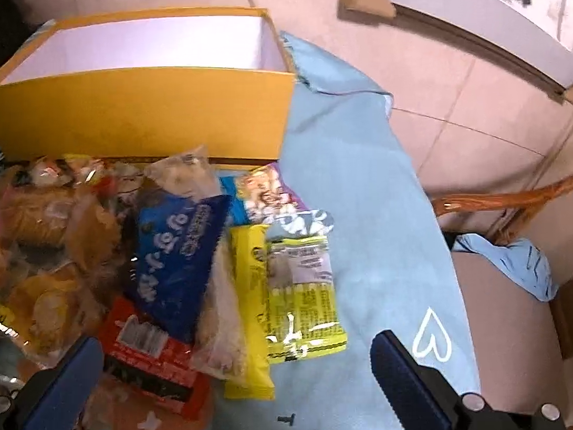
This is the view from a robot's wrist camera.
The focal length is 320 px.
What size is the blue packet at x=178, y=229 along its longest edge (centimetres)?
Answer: 8.2
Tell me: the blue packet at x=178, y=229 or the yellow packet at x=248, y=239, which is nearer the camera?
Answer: blue packet
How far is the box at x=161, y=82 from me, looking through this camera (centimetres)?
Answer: 24.9
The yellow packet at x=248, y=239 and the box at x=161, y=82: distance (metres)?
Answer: 0.154
